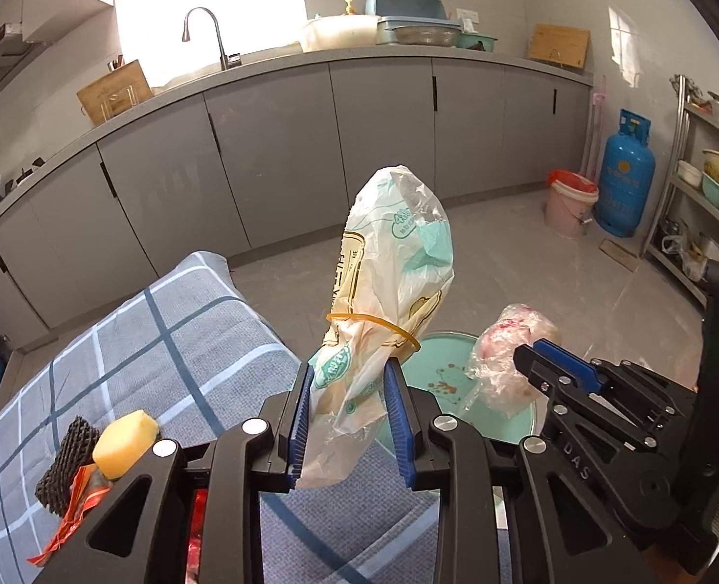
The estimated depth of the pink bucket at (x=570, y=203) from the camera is 1040mm.
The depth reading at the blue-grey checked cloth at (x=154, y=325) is 310mm.
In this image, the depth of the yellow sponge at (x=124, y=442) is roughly 155mm.
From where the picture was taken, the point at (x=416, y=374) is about 437mm away.
